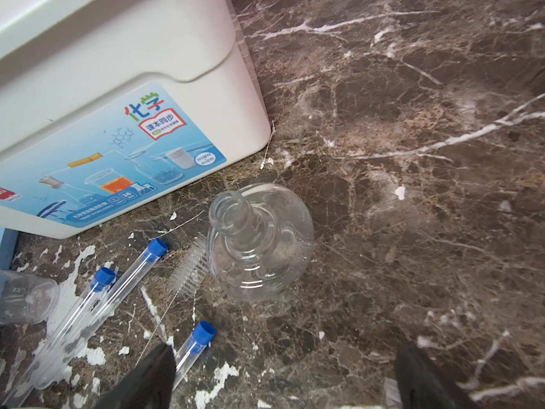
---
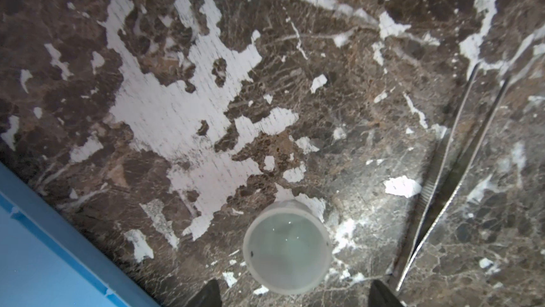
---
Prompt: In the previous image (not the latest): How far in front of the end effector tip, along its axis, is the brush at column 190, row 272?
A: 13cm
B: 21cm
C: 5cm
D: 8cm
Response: A

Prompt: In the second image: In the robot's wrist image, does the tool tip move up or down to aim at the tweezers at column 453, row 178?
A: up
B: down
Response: A

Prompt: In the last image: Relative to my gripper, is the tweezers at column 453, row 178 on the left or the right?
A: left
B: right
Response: B

